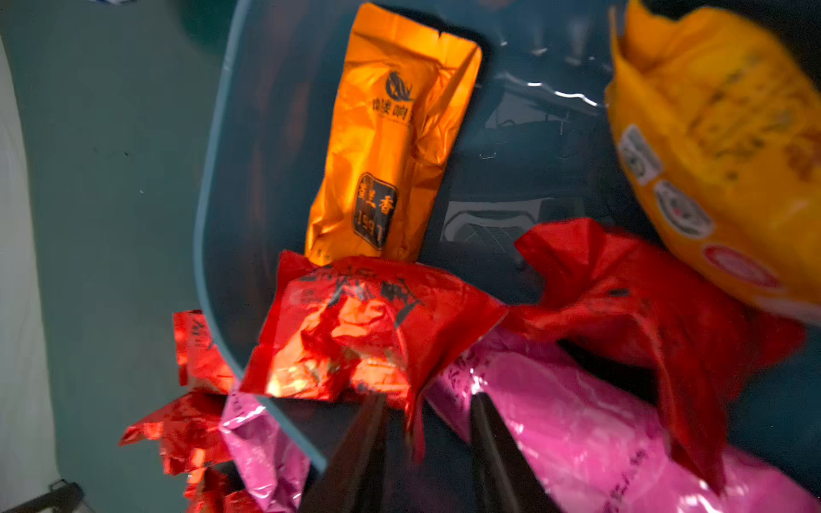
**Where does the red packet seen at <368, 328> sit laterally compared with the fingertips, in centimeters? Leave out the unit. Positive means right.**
-1.5

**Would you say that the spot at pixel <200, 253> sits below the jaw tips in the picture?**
no

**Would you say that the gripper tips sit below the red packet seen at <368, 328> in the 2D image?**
yes

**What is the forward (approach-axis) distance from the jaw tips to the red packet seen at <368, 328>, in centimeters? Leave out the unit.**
1.0

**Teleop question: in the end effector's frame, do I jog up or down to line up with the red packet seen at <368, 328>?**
up

